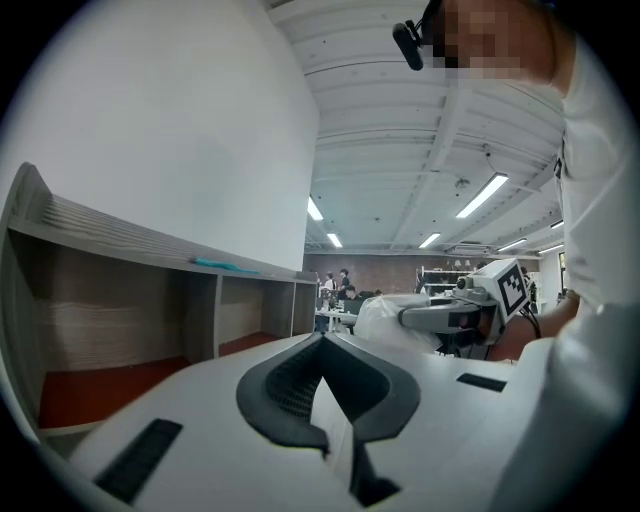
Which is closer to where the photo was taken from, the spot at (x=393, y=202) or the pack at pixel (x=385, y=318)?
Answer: pack at pixel (x=385, y=318)
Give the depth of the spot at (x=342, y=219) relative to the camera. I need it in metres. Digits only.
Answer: 3.83
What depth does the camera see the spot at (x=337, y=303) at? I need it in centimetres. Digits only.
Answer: 312
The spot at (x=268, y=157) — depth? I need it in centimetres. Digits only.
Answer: 56
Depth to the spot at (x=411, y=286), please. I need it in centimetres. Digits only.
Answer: 436
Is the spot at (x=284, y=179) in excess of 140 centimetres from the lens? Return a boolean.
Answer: false
